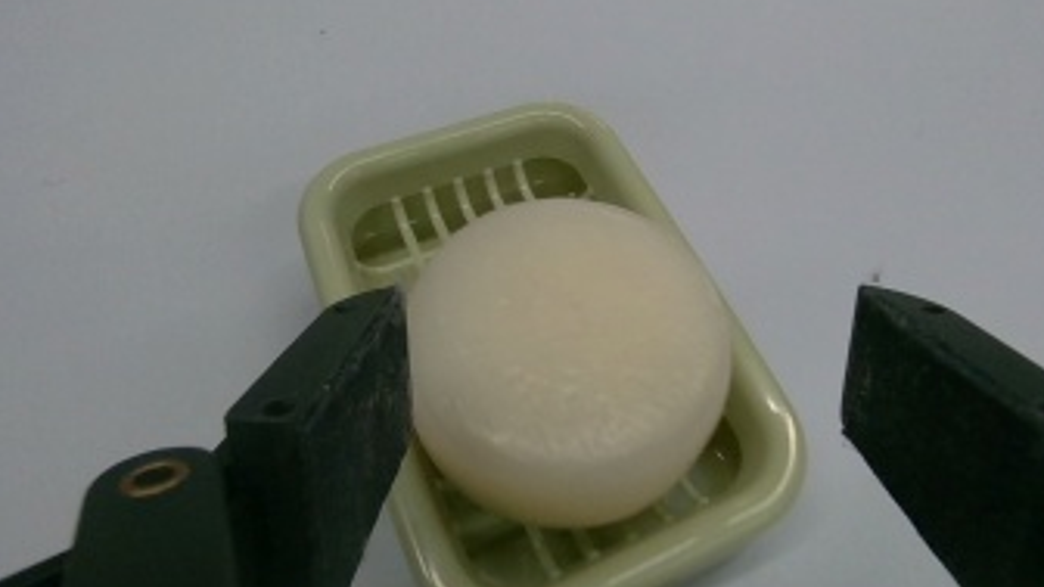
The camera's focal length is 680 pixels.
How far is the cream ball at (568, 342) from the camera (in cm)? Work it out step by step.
Physical size ~ 6.6 cm
Opposite edges: (568, 200), (568, 526)
Size in the image = 526 - 200 = 326 px
Depth = focal length * physical size / size in the image = 680 * 6.6 / 326 = 13.8 cm
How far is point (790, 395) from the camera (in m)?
0.180
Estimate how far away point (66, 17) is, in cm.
23.7
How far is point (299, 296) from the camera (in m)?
0.187
